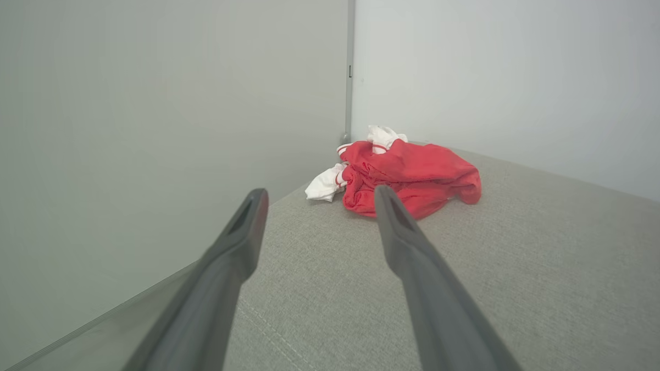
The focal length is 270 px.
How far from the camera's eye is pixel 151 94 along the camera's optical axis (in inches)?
17.46

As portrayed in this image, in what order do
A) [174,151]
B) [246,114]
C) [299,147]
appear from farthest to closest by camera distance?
[299,147]
[246,114]
[174,151]

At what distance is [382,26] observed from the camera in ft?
2.365

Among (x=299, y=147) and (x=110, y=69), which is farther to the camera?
(x=299, y=147)

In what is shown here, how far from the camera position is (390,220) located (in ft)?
0.275

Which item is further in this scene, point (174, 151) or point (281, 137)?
point (281, 137)

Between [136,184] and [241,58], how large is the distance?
32.2 centimetres

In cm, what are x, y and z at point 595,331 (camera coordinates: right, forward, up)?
(21.0, 20.0, -11.6)

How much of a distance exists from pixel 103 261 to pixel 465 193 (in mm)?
580

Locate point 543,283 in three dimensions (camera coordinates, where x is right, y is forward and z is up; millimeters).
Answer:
(196, 238, -90)

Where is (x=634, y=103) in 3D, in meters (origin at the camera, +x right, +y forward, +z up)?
(0.594, 0.471, 0.159)

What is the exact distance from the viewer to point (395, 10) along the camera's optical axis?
0.681 m

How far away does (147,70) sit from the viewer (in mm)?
428

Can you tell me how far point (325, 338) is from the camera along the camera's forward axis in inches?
9.13

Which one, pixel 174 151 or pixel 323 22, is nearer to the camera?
pixel 174 151

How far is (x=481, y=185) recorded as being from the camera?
0.371 metres

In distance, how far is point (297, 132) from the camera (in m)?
0.747

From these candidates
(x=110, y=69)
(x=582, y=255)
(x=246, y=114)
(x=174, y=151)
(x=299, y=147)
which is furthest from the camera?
(x=299, y=147)

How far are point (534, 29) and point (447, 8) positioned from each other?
0.195 metres

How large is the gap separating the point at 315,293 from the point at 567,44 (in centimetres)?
67.3

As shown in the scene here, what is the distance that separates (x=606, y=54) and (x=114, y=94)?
87.6 cm

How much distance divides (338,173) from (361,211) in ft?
0.200

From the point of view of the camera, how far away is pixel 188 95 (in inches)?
19.63
